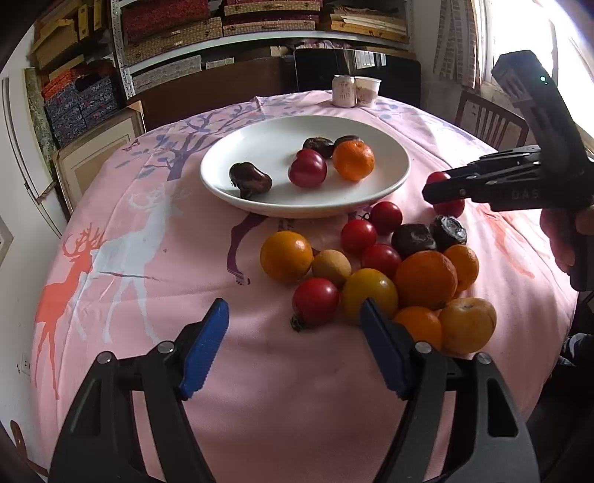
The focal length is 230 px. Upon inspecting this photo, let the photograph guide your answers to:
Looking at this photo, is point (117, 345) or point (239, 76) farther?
point (239, 76)

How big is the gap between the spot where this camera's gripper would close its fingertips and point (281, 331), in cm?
2.6

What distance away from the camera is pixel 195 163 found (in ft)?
1.074

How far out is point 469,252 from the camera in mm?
140

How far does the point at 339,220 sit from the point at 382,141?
165mm

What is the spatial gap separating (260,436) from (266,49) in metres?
1.499

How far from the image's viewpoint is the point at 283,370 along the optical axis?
0.124m

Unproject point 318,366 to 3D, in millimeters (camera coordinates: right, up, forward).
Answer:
(15, -74, 125)

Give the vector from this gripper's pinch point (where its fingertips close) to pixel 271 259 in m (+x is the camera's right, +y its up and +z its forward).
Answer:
(-0.015, 0.025, 0.022)

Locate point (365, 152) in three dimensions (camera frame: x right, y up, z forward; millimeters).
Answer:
(76, 99, 222)

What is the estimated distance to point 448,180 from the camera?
0.149 meters

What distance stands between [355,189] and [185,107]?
46.19 inches

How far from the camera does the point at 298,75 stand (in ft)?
3.238

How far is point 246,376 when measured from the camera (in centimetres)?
12.2

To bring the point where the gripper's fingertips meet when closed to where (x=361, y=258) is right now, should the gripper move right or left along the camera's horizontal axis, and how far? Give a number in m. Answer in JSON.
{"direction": "right", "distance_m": 0.050}

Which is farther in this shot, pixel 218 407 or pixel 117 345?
pixel 117 345

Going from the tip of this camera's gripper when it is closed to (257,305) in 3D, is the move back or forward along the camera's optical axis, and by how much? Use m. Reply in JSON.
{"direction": "forward", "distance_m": 0.027}

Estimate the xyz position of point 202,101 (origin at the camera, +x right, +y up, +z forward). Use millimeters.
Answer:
(-488, 766, 974)

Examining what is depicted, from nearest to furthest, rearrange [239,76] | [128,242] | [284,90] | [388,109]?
[128,242]
[388,109]
[239,76]
[284,90]

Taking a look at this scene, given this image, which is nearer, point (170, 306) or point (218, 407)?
point (218, 407)

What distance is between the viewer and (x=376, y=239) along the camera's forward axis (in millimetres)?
176

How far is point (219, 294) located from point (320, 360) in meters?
0.089

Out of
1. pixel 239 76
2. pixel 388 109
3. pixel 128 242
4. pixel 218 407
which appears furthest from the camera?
pixel 239 76

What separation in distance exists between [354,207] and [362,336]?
103 millimetres

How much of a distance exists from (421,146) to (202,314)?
0.418 m

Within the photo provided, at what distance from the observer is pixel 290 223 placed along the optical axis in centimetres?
21.6

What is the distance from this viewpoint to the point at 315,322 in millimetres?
135
